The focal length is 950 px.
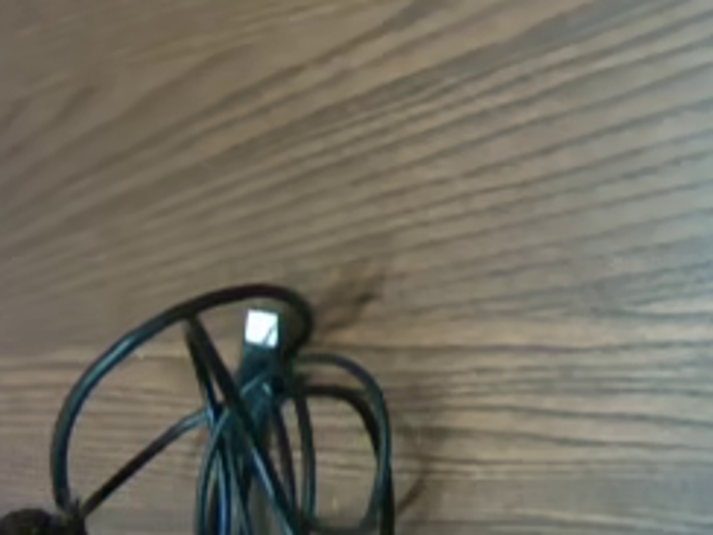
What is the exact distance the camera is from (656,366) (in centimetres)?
30.2

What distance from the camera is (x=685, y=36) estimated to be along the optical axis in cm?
28.7

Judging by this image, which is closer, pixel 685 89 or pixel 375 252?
pixel 685 89

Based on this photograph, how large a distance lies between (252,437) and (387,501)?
69 millimetres

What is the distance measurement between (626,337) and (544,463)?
55 mm

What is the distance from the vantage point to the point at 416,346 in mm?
359

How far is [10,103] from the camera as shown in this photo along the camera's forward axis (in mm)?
488

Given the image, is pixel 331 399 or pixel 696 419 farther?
pixel 331 399

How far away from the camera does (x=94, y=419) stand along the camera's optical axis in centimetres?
46.7

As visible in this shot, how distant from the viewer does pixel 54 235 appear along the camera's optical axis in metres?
0.475

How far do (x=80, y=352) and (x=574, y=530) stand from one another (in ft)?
0.819

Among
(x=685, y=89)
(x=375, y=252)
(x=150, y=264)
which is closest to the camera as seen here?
(x=685, y=89)

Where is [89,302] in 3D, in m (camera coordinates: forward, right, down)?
(0.463, -0.116, 0.015)

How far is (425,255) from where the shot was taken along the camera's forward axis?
35.3cm

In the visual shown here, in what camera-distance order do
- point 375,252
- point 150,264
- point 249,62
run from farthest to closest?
1. point 150,264
2. point 249,62
3. point 375,252

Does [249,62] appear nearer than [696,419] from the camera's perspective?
No

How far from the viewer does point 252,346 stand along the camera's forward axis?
0.382m

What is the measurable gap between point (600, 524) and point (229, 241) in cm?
19.0

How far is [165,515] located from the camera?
1.456 feet

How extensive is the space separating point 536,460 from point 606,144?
113 millimetres

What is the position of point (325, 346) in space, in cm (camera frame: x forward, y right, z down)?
(38.5, -1.0, 3.1)

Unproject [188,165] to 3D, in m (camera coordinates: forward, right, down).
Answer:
(0.422, -0.068, -0.044)

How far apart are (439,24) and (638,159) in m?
0.092
